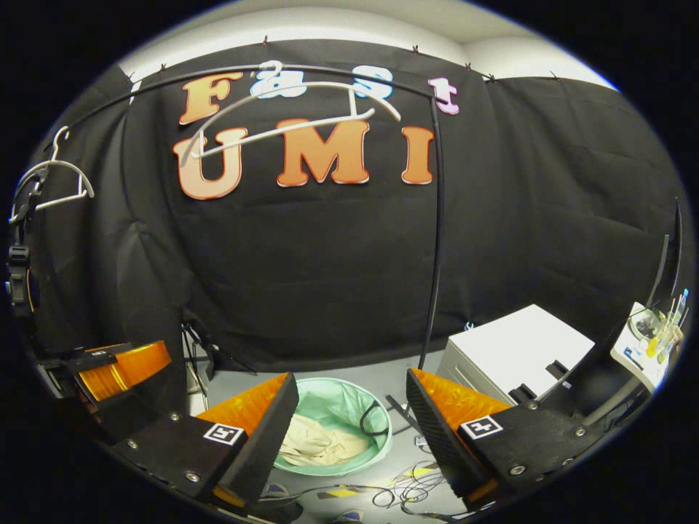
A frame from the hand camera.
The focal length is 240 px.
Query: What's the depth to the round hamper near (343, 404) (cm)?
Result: 60.6 cm
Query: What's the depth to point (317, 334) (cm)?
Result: 122.4 cm
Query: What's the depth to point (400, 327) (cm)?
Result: 129.5 cm
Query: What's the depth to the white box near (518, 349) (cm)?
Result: 56.9 cm
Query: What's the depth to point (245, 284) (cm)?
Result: 103.8 cm
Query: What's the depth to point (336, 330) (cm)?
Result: 122.9 cm
